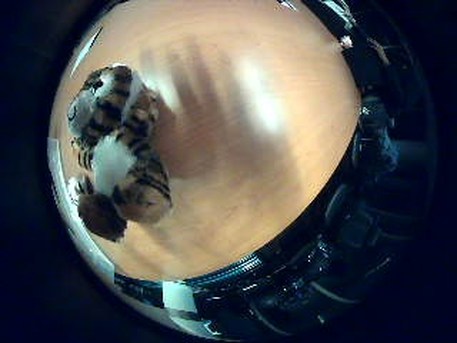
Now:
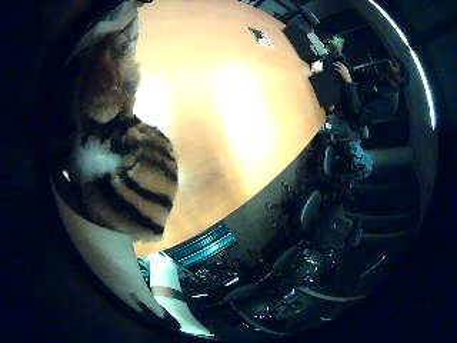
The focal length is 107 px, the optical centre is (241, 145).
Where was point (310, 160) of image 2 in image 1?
hidden
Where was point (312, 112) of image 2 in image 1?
[352, 92]
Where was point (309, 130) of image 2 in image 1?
[353, 116]
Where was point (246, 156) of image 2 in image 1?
[295, 163]
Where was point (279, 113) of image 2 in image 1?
[329, 91]
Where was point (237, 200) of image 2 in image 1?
[277, 228]
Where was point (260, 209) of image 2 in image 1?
hidden
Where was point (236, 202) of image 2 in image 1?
[274, 230]
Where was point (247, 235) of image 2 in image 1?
hidden
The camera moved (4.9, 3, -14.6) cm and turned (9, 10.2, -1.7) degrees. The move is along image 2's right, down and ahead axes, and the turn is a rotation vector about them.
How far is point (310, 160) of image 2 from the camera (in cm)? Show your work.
In image 1: hidden, so can't triangulate
Depth by eye ≈ 209.7 cm
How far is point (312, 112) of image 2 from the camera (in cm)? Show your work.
In image 1: (352, 92)
Lens distortion: too large to triangulate
Depth by eye ≈ 64.5 cm
